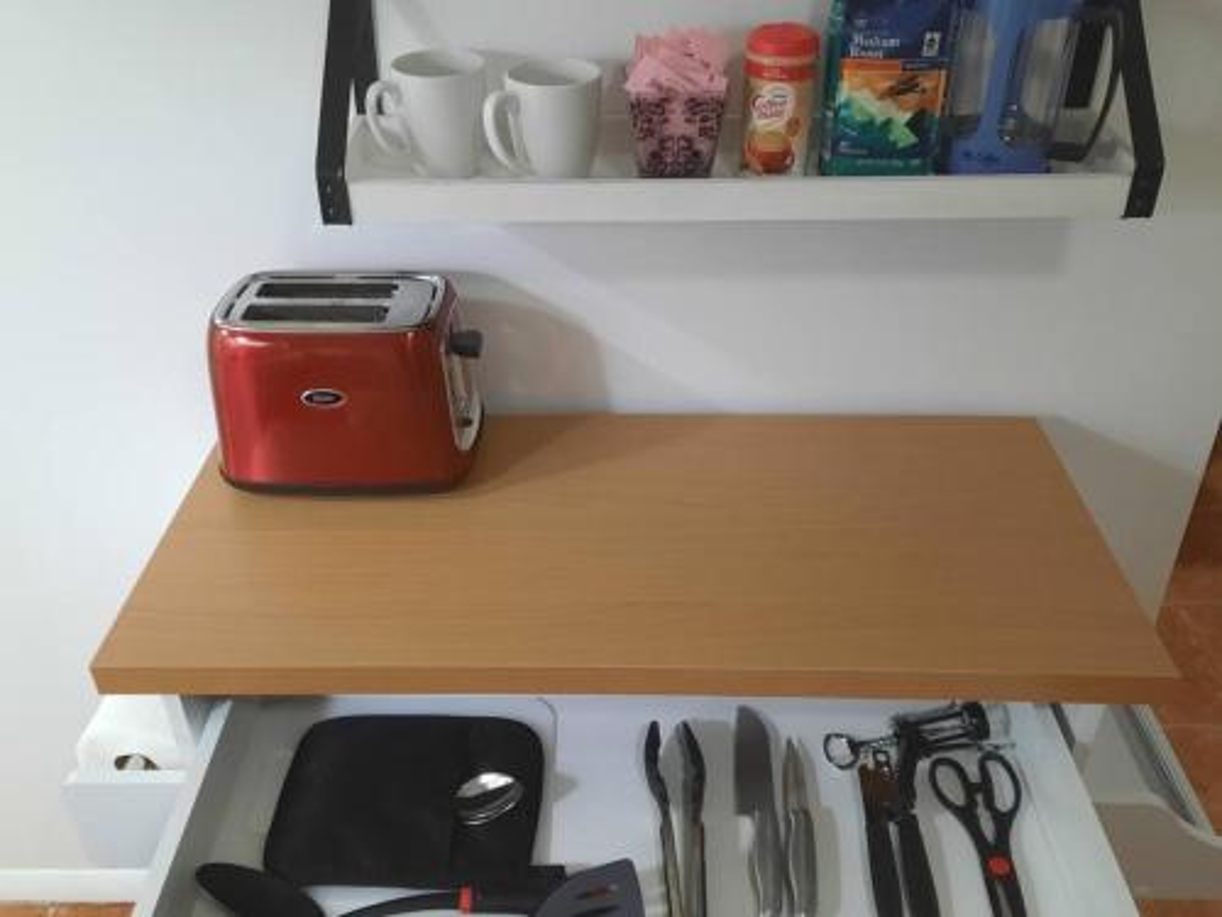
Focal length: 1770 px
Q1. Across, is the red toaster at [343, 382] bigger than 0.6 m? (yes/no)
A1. no

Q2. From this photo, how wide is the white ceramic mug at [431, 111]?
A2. 0.12 m

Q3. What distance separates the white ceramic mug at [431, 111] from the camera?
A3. 1.61 m

